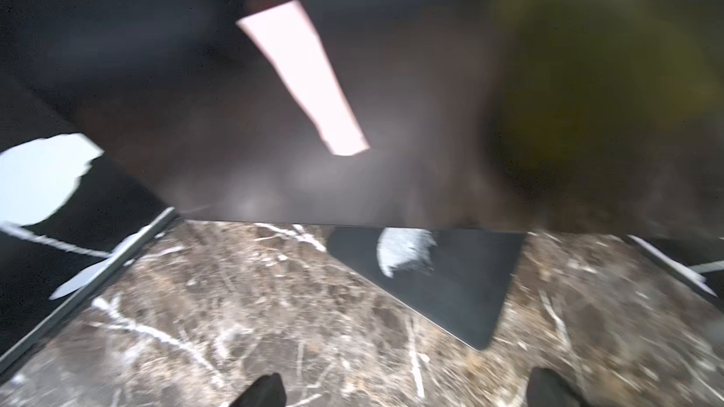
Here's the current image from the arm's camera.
In the wrist camera view, aligning the jaws with the pale pink sticky note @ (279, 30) takes a move of 4.5 cm to the left and 9.7 cm up.
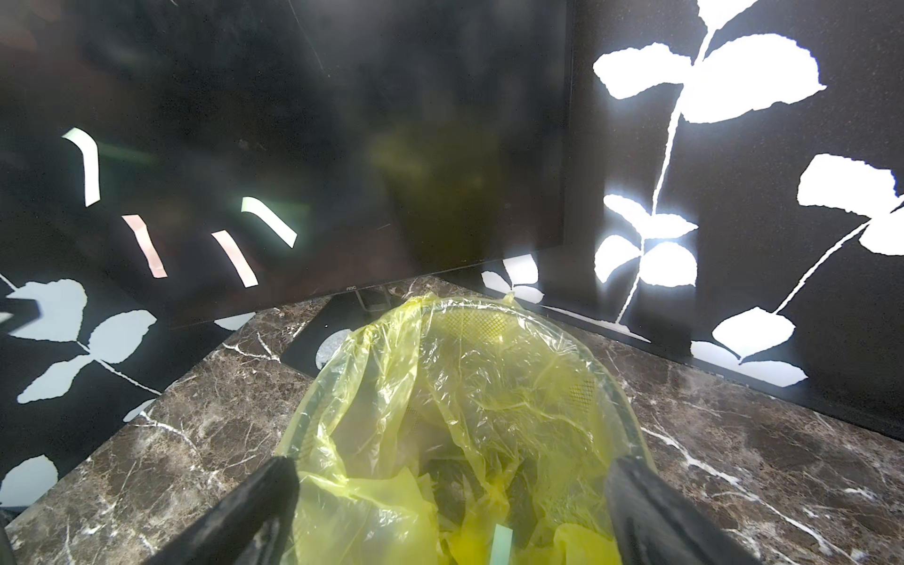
In the wrist camera view, aligning the jaws with the pale green sticky note takes a move of 5.9 cm to the right and 29.1 cm down.
